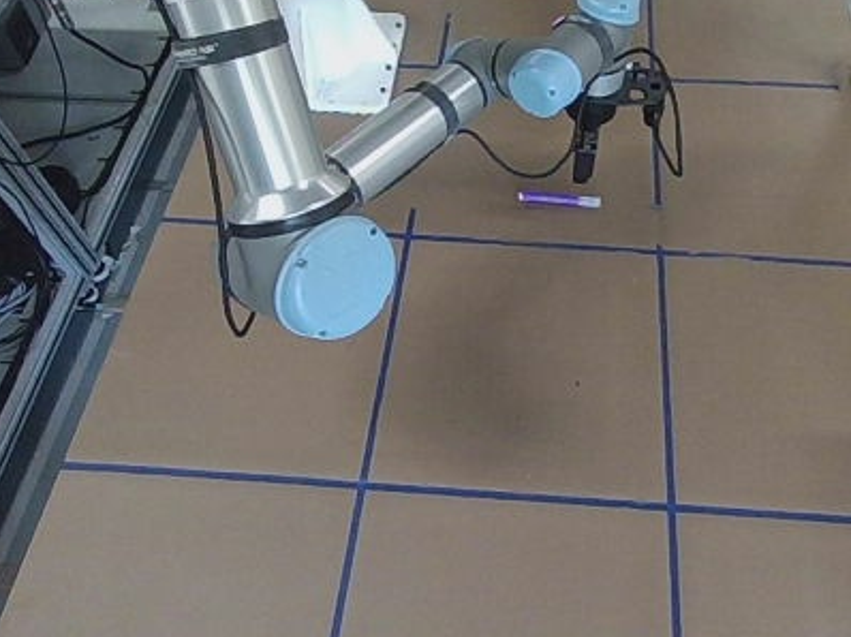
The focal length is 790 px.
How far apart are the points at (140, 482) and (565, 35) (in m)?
0.78
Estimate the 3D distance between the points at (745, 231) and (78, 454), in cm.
101.9
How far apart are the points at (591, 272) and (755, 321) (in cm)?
25.4
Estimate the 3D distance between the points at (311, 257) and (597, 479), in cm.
53.6
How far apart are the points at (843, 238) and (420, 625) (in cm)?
85.5
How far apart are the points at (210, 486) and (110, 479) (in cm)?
13.2
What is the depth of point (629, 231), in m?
1.26
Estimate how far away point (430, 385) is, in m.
1.10
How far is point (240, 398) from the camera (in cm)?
109.3
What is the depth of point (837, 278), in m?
1.22
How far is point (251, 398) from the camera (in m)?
1.09
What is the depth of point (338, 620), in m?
0.93
